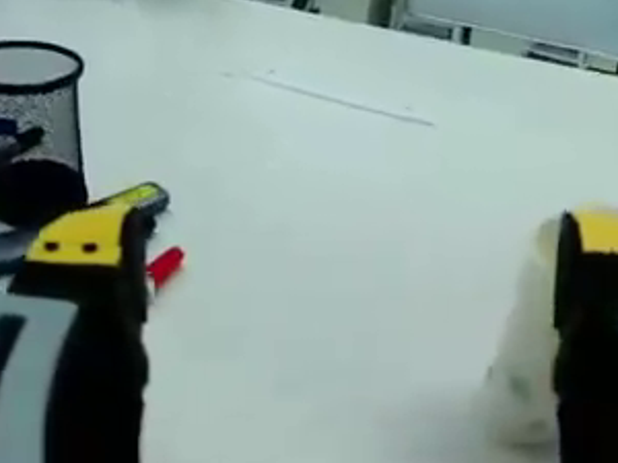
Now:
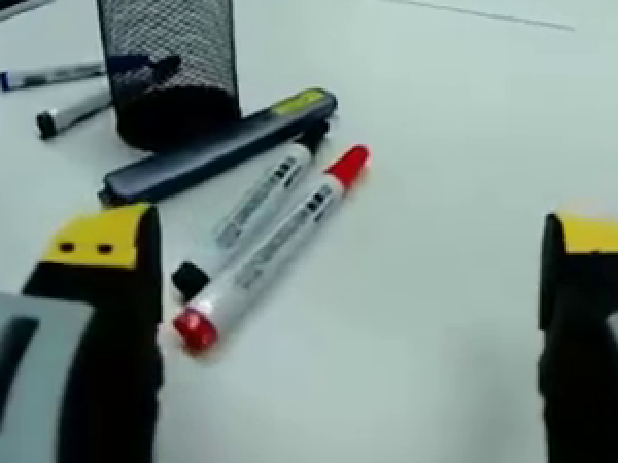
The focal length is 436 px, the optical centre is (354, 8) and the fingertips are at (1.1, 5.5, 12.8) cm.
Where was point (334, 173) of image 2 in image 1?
[151, 272]
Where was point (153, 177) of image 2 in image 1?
[8, 253]
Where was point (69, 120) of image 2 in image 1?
out of view
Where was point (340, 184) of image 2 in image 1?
[154, 283]
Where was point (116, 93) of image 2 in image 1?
out of view
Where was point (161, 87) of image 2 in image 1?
[23, 158]
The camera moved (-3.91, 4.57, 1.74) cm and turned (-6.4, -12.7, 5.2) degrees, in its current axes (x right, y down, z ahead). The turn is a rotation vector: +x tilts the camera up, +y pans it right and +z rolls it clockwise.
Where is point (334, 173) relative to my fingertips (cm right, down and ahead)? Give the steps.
Same point in image 1: (151, 272)
Lens distortion: too large to triangulate
Depth by eye: about 19.0 cm
Right of the camera: about -0.9 cm
Down from the camera: about 7.6 cm
From the fingertips = (right, down, depth) - fingertips = (-0.9, 7.6, 19.0) - (1.1, 5.5, 12.8) = (-2.0, 2.1, 6.2) cm
Would closing now pinch that exact spot? no
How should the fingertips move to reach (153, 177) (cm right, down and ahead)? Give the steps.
Same point in image 1: (8, 253)
Lens distortion: too large to triangulate
Depth by eye: about 17.3 cm
Right of the camera: about -9.2 cm
Down from the camera: about 7.8 cm
From the fingertips = (right, down, depth) - fingertips = (-9.2, 7.8, 17.3) - (1.1, 5.5, 12.8) = (-10.3, 2.3, 4.5) cm
Would closing now pinch that exact spot? no
